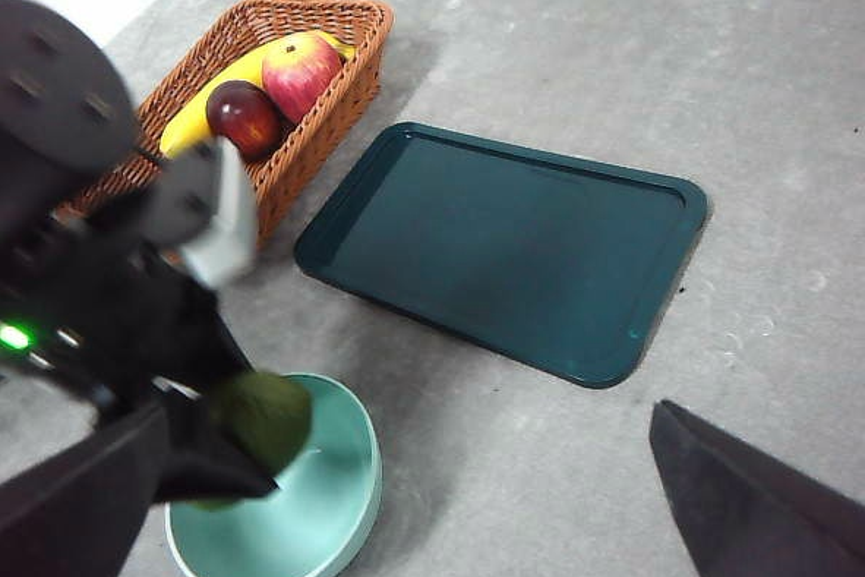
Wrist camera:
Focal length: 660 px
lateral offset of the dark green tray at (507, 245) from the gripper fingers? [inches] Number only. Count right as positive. 2.7
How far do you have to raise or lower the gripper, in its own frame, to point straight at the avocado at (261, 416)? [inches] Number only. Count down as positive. 3.8
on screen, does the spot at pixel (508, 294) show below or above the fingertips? above
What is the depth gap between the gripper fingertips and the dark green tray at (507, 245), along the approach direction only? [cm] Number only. 32.8
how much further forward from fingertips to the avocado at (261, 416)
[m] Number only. 0.145
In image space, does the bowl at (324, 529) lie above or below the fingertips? below
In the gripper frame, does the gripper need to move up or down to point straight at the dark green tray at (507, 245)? down
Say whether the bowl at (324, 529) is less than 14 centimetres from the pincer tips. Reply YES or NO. NO
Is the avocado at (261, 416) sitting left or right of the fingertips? left
